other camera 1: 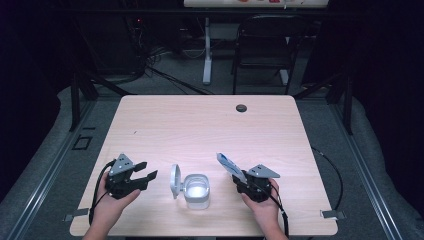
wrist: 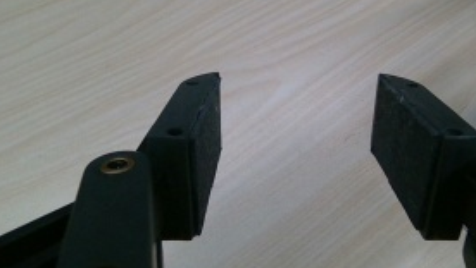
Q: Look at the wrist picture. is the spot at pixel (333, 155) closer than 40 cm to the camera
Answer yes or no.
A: Yes
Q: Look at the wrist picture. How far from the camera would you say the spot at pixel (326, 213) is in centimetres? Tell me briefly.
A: About 19.8 cm.
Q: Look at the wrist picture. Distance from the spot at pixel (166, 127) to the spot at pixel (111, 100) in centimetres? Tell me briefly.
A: 17.4 cm or so.
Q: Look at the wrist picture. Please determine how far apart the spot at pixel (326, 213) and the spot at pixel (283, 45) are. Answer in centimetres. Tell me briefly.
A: About 12.3 cm.
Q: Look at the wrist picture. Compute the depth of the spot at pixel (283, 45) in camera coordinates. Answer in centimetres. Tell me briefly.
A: 26.0 cm, roughly.
